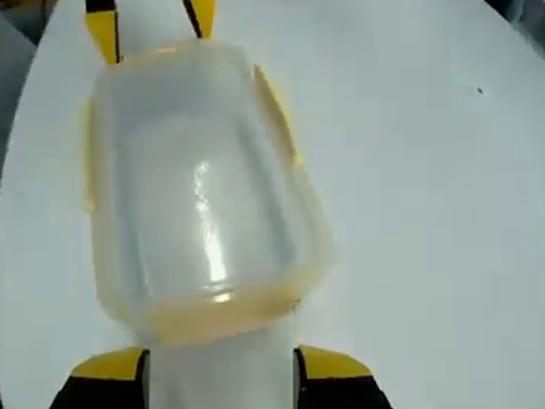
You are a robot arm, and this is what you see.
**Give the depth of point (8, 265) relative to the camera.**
0.173 m

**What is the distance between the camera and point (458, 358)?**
0.191 m

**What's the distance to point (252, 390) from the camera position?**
0.169 m

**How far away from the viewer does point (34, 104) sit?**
0.247 m

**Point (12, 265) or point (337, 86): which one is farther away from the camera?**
point (337, 86)

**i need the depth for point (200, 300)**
0.182 m

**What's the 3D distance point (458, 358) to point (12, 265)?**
0.360 m

